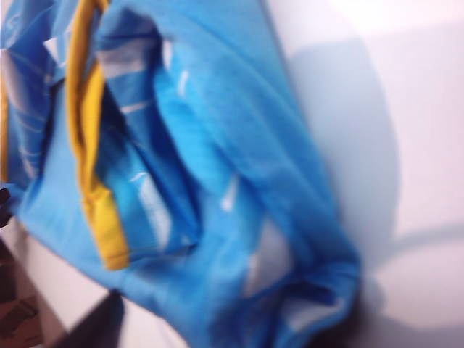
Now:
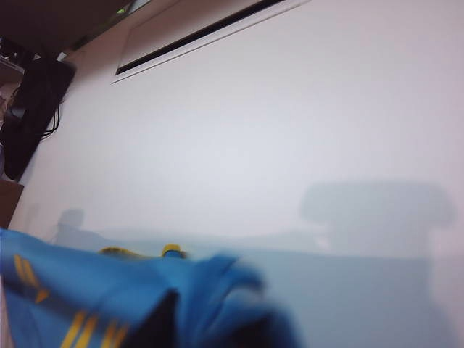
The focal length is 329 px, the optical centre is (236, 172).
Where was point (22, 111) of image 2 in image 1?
out of view
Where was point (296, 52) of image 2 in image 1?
out of view
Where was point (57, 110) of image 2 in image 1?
out of view
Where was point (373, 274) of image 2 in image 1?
out of view
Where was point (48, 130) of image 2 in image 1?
out of view
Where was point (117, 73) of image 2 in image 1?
out of view
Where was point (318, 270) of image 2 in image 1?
out of view
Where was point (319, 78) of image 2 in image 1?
out of view
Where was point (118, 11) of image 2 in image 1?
out of view
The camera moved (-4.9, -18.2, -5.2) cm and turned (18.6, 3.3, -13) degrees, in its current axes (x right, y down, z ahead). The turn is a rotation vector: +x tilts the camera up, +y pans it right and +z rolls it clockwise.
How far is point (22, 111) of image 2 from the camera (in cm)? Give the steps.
Match in image 1: out of view, so can't triangulate
Depth ≈ 82.4 cm
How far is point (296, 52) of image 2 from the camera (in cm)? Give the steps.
Match in image 1: out of view, so can't triangulate
Depth ≈ 29.5 cm
